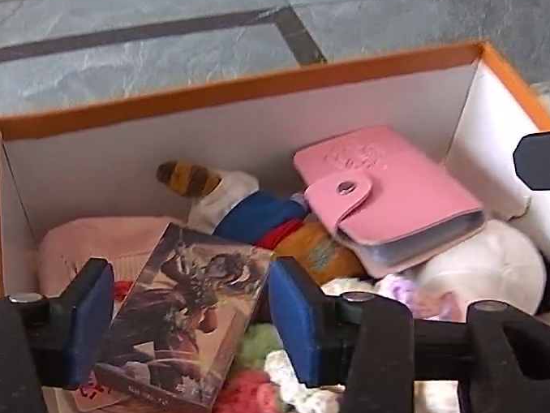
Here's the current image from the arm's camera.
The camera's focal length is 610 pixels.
Operator: Taking min over x of the image's centre point and the pink wallet, which would be picked, the centre or the object?
A: the object
B: the centre
Robot: B
Operator: Sliding the pink wallet straight sideways out of the frame, which way is the shorter trip, left or right?
A: right
B: left
Robot: A
